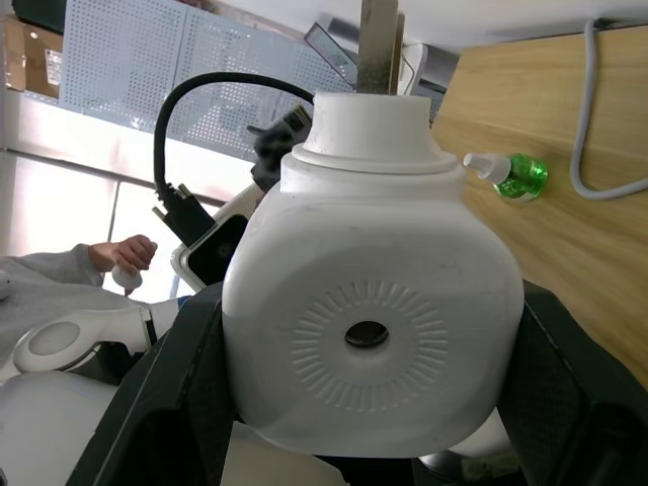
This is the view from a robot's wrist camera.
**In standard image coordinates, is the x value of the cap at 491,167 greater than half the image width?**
yes

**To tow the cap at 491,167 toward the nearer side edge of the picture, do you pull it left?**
no

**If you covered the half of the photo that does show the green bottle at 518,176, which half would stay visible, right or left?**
left

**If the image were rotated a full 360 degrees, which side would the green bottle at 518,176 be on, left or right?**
right

